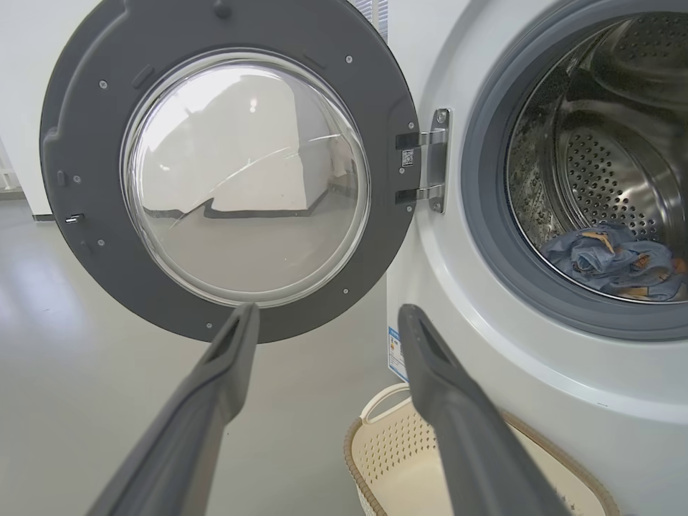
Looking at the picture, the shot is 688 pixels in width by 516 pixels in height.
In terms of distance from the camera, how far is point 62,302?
975 mm

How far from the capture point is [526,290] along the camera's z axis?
411 millimetres

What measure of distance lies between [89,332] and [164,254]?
71.3cm

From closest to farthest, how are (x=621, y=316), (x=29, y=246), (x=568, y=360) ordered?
(x=621, y=316) → (x=568, y=360) → (x=29, y=246)

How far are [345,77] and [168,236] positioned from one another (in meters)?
0.247

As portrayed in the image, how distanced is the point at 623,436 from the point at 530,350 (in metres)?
0.114

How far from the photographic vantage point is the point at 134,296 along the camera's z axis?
39.5cm

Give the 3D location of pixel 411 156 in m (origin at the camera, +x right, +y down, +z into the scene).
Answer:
(0.082, -0.122, 0.431)

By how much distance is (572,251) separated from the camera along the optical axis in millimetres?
439

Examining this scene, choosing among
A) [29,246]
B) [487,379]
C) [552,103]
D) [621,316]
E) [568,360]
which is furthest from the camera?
[29,246]

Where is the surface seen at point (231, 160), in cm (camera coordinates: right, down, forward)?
(-10.8, -9.4, 33.5)

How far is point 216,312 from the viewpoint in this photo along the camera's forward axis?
42.9 cm

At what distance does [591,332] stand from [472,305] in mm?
136

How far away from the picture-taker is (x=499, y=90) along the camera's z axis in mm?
363

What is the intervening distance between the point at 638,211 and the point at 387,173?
1.384 feet

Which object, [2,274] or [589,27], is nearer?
[589,27]

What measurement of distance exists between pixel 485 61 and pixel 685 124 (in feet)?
1.120

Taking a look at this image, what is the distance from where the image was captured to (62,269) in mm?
1179

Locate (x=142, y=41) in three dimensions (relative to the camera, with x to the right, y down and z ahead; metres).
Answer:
(-0.186, -0.202, 0.306)

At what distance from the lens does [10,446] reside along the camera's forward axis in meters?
0.550

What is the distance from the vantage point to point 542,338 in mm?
410

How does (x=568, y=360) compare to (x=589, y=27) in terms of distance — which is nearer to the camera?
(x=589, y=27)

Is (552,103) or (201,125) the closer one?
(201,125)
